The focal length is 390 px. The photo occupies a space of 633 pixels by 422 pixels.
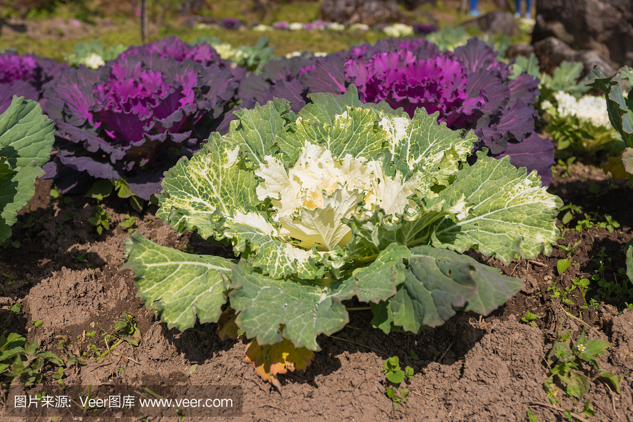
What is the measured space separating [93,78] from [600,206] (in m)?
4.52

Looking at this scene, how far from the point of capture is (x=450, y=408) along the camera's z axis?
1.96 m

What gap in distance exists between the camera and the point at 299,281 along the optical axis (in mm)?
2098

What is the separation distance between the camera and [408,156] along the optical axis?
239 cm

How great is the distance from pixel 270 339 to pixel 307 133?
1297 mm

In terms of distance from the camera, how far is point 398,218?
2066mm

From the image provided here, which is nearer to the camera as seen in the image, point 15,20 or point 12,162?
point 12,162

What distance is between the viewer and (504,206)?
217 centimetres

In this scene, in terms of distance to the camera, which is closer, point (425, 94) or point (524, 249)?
point (524, 249)

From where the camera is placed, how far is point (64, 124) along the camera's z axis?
120 inches

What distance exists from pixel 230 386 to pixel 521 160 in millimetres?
2646

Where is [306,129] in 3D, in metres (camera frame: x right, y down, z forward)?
(-0.06, -0.51, 2.43)

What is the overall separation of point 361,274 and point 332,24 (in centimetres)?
1780

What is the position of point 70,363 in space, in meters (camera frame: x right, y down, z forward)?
(-1.36, 0.84, 2.15)

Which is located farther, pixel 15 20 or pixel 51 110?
pixel 15 20

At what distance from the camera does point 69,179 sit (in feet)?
10.6

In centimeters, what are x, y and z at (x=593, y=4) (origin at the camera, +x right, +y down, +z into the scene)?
(450, -336, 632)

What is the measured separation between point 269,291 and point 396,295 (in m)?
0.61

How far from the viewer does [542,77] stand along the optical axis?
5.00 metres

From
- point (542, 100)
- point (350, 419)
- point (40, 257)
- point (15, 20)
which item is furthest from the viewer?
point (15, 20)

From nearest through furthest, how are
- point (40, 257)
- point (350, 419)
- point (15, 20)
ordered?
point (350, 419) < point (40, 257) < point (15, 20)

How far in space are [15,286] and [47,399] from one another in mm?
905

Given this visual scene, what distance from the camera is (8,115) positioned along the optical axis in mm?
2402
